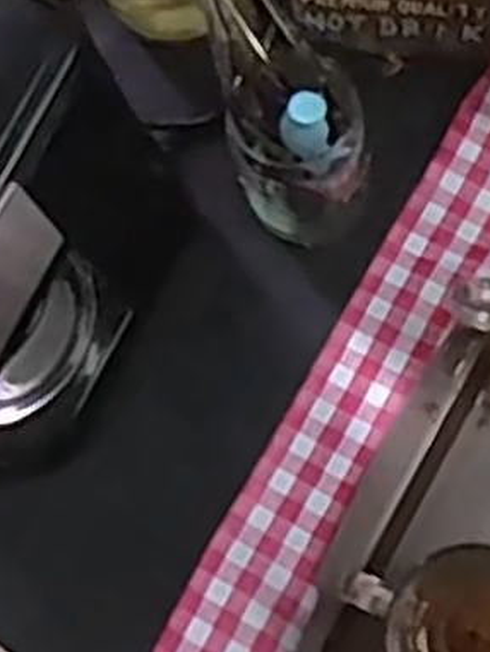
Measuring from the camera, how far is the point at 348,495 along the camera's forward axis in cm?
68.4

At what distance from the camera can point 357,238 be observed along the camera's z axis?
722 millimetres

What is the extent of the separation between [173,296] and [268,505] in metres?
0.131

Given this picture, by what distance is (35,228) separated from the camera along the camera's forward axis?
540 millimetres

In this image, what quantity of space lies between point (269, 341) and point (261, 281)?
0.035 m

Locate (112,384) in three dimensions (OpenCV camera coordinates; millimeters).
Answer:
(-75, 32, 709)

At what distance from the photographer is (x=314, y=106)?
0.537 meters

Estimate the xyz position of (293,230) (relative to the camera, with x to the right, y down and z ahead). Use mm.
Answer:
(29, -57, 719)

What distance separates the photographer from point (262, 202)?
71.0 centimetres

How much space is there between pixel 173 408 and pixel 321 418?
84mm

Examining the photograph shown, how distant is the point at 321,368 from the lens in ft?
2.318

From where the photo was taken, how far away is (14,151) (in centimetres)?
50.2

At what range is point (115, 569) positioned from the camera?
2.273 feet

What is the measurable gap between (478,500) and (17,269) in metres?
0.290

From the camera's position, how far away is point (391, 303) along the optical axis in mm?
713

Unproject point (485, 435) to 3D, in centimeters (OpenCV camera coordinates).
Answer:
(13.5, 6.1, 68.2)
